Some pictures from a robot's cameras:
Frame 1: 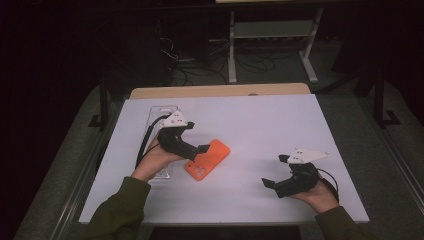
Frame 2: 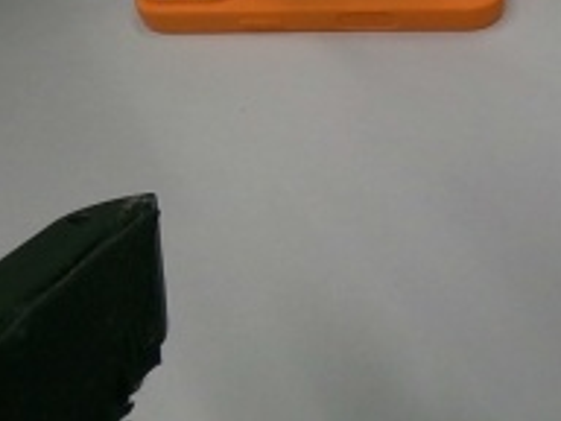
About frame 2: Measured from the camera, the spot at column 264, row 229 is 204 millimeters away.
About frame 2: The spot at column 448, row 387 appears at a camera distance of 159 millimeters.
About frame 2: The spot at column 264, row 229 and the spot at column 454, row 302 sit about 64 millimeters from each other.
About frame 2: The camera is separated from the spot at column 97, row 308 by 79 millimeters.
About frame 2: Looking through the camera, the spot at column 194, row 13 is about 262 millimeters away.
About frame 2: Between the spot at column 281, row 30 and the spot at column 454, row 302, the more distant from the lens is the spot at column 281, row 30.
